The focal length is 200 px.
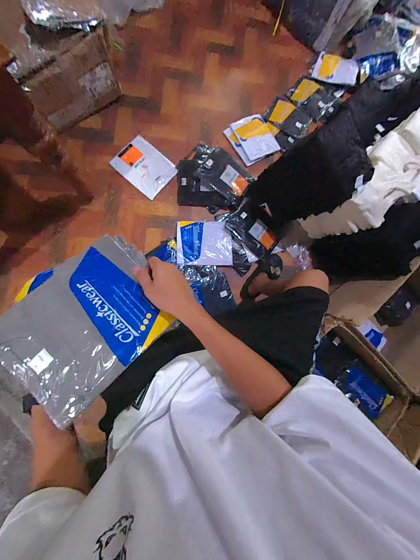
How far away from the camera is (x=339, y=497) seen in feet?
0.571

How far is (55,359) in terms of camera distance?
13.57 inches

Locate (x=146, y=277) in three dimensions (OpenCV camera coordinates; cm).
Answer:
(-11.2, -0.5, 36.0)

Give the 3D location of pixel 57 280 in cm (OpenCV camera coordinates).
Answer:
(-27.4, 0.1, 36.6)

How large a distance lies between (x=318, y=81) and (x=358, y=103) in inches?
10.51

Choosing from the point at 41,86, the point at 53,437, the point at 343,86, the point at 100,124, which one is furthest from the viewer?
the point at 343,86

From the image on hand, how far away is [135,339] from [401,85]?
1852 millimetres

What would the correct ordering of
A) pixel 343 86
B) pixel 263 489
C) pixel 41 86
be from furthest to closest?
pixel 343 86, pixel 41 86, pixel 263 489

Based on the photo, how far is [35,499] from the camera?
10.84 inches

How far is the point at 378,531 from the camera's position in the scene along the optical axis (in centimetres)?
14.7

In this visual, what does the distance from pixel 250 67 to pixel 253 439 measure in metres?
1.755

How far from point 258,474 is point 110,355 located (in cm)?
27.1

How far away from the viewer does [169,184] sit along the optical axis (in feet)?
3.352

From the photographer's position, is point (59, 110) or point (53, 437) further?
point (59, 110)

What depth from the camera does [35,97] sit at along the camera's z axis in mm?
813

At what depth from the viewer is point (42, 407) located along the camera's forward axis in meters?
0.330

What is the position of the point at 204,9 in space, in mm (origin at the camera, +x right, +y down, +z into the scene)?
(-32, -1463, 1102)

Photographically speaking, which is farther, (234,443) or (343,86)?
(343,86)

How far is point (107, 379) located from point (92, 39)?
122.2cm

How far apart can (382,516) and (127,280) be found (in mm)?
404

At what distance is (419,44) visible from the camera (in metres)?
1.199

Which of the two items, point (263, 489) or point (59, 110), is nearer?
point (263, 489)

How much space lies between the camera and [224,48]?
46.97 inches
